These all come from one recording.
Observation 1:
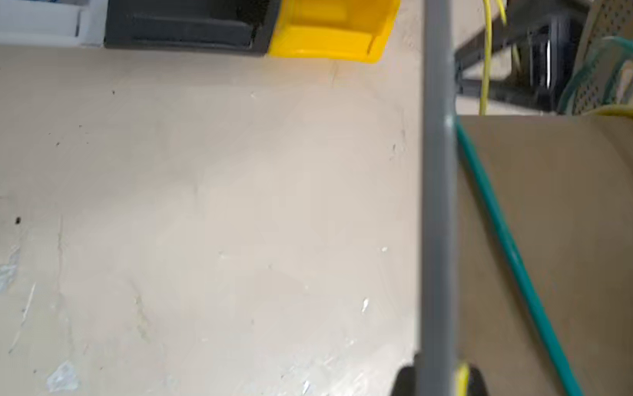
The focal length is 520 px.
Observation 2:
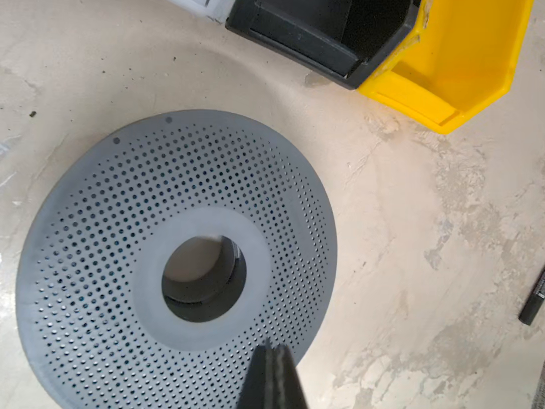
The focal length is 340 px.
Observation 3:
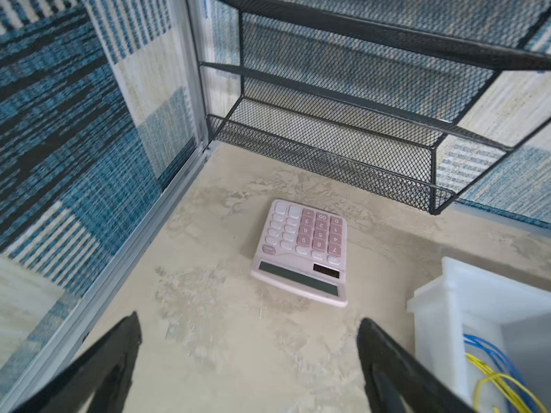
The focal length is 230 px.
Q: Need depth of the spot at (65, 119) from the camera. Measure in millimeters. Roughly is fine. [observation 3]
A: 226 millimeters
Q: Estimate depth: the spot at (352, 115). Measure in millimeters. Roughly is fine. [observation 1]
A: 532 millimeters
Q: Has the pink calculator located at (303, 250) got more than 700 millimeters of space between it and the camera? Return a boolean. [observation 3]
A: False
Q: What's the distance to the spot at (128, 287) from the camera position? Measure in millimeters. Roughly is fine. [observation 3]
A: 293 millimeters
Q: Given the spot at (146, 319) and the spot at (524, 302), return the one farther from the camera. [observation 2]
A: The spot at (524, 302)
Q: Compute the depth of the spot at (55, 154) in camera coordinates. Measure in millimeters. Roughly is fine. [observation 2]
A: 229 millimeters
